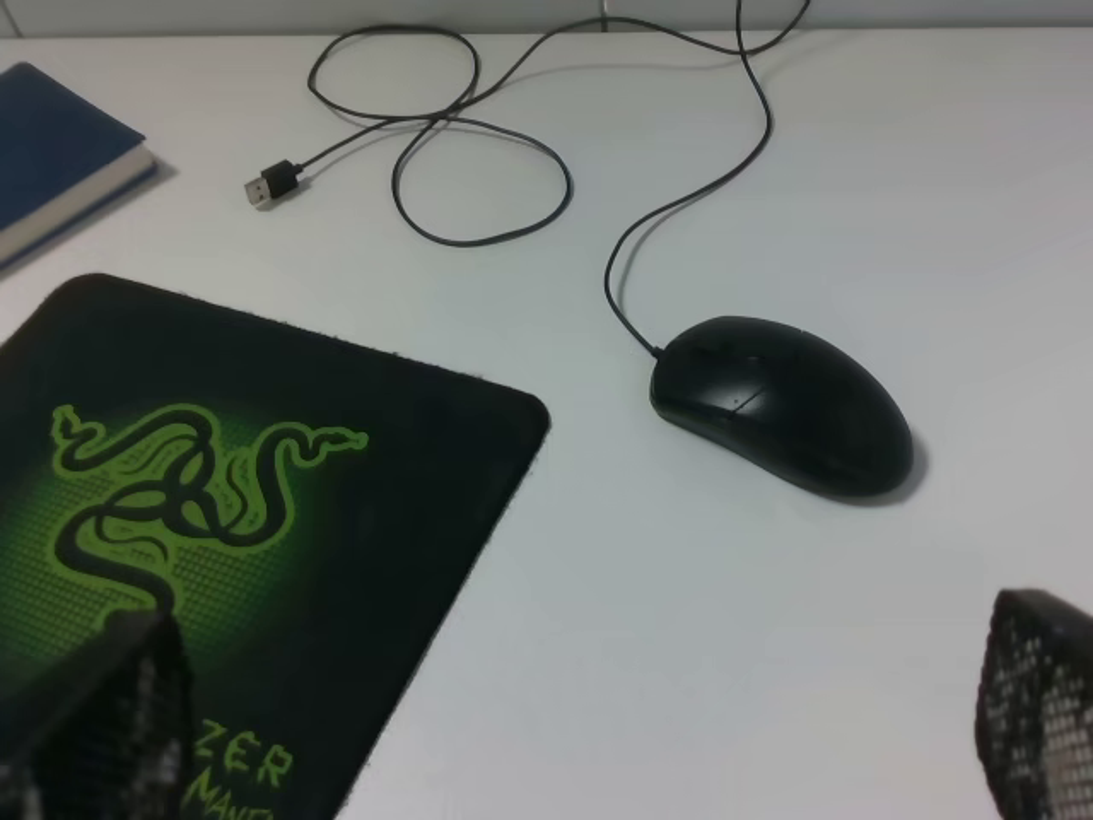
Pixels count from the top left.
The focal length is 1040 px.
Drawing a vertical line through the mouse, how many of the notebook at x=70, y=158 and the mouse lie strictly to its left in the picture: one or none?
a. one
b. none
a
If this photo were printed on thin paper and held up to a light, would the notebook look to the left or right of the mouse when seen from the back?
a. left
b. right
b
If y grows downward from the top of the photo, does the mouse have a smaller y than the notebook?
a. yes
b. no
b
